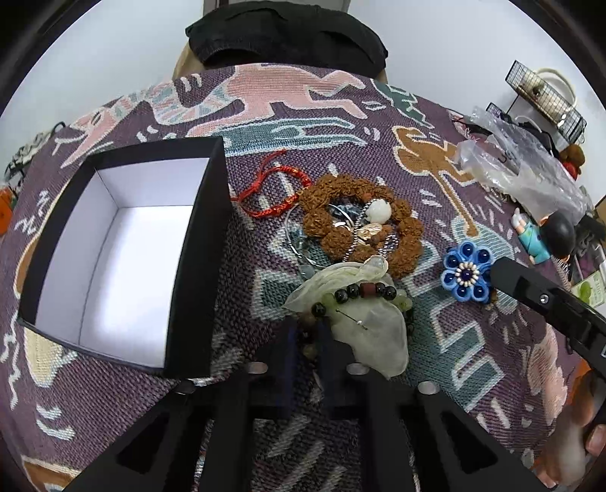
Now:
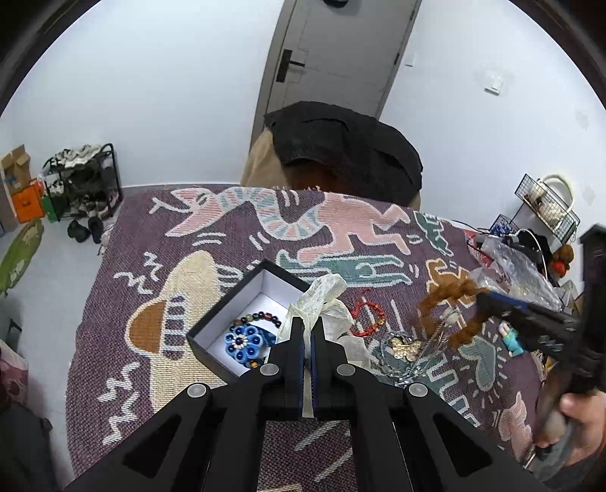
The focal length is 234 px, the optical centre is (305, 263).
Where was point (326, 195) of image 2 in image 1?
[237, 67]
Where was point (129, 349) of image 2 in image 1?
[14, 298]
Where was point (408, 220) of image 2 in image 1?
[362, 86]
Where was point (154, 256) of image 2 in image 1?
[46, 192]
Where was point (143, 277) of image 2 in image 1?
[33, 218]
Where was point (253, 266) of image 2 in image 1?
hidden
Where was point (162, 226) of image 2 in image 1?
[60, 161]
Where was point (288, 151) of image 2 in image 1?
[206, 48]
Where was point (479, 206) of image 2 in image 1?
[466, 100]
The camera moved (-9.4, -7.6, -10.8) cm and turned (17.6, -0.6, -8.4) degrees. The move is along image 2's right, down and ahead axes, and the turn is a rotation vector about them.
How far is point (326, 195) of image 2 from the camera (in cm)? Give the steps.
Same point in image 1: (237, 67)
Lens distortion: too large to triangulate
Depth by eye ≈ 40.5 cm
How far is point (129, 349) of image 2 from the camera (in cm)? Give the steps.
Same point in image 1: (14, 298)
Lens distortion: too large to triangulate
Depth by eye ≈ 18.1 cm
